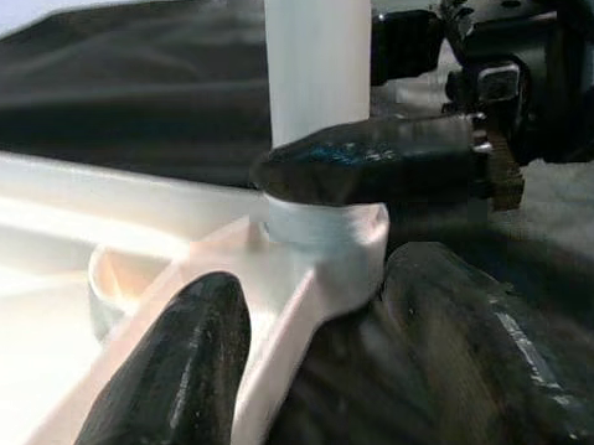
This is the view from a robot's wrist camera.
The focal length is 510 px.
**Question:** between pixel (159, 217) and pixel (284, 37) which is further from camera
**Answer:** pixel (159, 217)

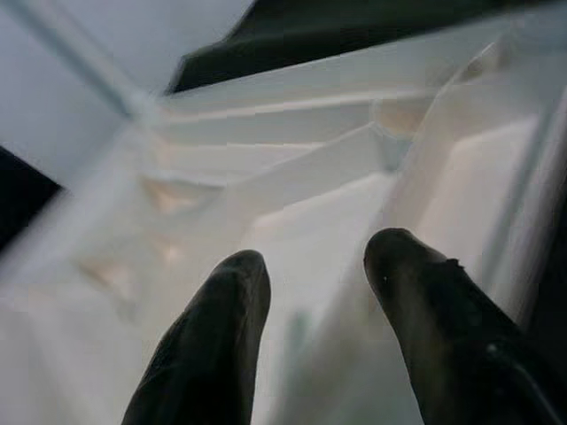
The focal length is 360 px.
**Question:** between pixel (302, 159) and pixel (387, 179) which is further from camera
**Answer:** pixel (302, 159)

